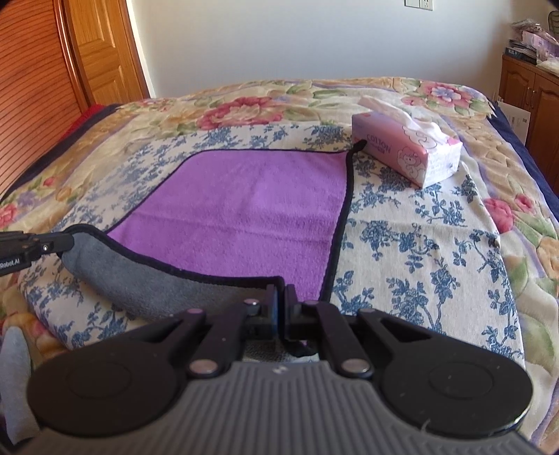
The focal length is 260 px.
Which is farther away in this picture, the surface at (264, 307) or the surface at (301, 11)?
the surface at (301, 11)
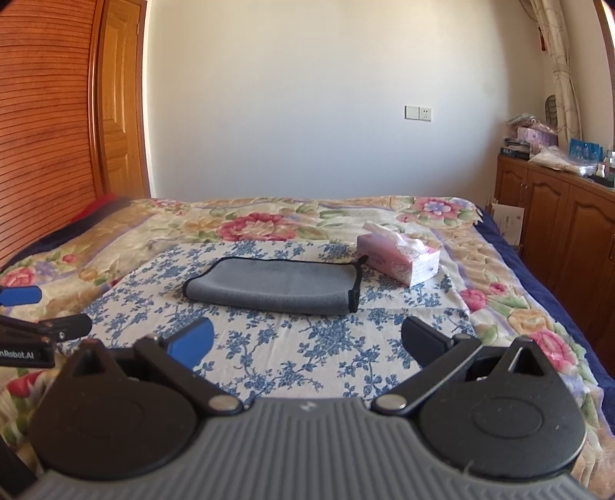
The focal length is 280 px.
Which is farther away in this picture, the surface at (112, 170) or the surface at (68, 220)?
the surface at (112, 170)
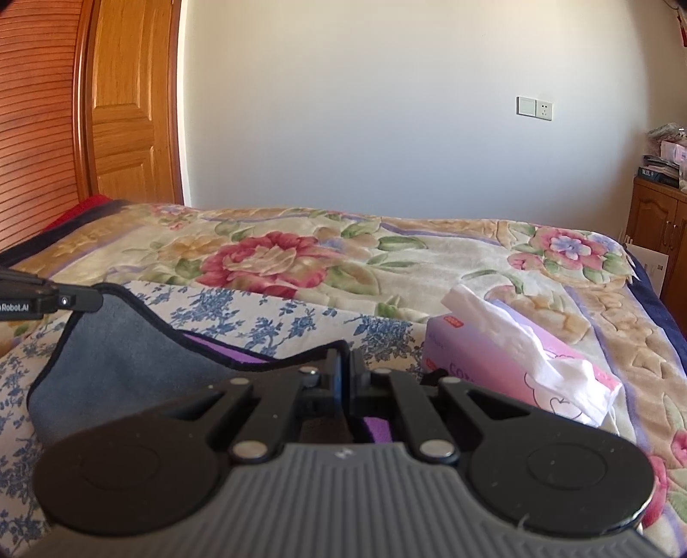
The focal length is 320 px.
Which is farther away in this picture, the surface at (257, 256) or the surface at (114, 107)?
the surface at (114, 107)
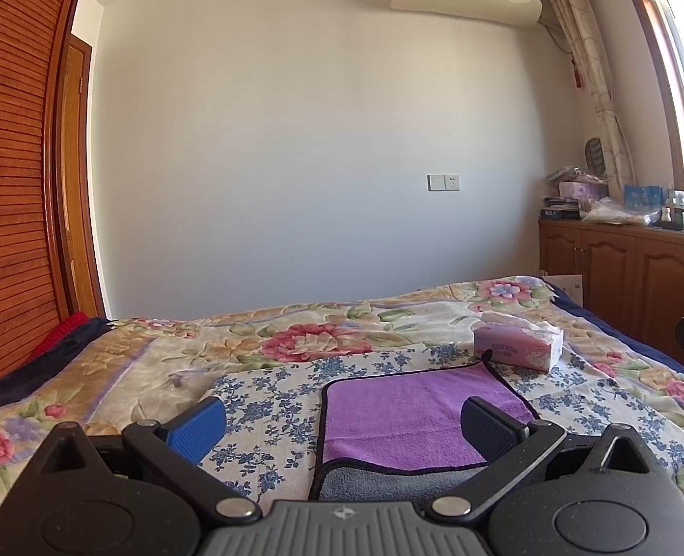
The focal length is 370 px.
Which is farther away in this picture, the surface at (123, 118) or the surface at (391, 319)?
the surface at (123, 118)
